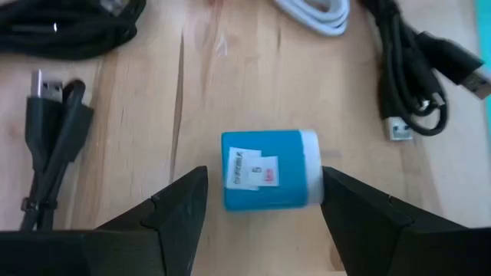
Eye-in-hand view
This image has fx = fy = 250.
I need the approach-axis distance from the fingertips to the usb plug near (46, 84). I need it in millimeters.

18 mm

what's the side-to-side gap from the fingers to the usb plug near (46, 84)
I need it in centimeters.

10.1 cm left

